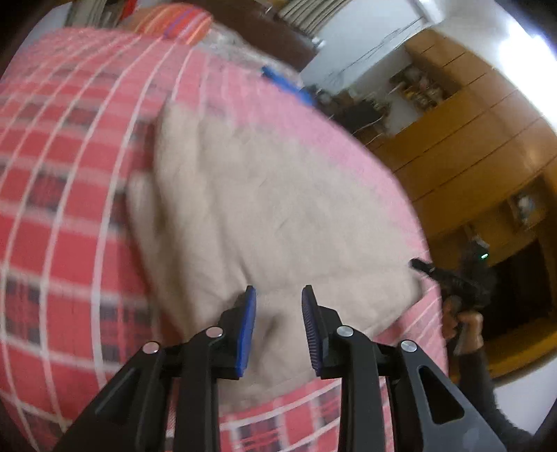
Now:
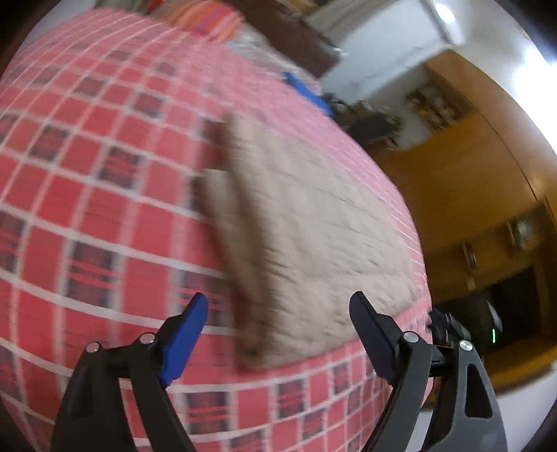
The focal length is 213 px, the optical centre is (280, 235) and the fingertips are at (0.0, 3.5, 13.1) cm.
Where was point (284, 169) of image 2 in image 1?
[226, 161]
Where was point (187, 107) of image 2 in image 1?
[120, 111]
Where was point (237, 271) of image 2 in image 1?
[161, 295]
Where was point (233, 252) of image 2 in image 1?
[156, 270]
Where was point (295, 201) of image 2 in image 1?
[238, 197]
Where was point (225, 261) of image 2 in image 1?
[150, 283]
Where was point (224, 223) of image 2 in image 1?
[142, 236]
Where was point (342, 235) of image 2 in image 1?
[308, 231]
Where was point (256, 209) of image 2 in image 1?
[174, 212]
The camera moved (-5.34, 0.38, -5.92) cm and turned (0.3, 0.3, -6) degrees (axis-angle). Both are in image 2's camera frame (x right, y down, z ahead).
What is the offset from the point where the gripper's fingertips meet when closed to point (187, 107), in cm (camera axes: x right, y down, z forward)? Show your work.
In image 1: (120, 111)
Lens distortion: too large to triangulate
Depth by eye ≈ 23.5 cm
Right of the camera ≈ -12.9 cm
Down from the camera ≈ -17.7 cm
From the fingertips = (right, down, depth) − fingertips = (-12.9, -17.7, 23.5) − (0.0, 3.5, 13.1) = (-12.9, -21.2, 10.4) cm
Would the fingertips close on that exact spot? no
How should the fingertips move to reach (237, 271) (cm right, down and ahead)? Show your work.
In image 1: (161, 295)
Lens distortion: too large to triangulate
Depth by eye ≈ 18.6 cm
Right of the camera ≈ -3.8 cm
Down from the camera ≈ 3.3 cm
From the fingertips = (right, down, depth) − fingertips = (-3.8, 3.3, 18.6) − (0.0, 3.5, 13.1) = (-3.8, -0.2, 5.5) cm
Would the fingertips close on that exact spot? no
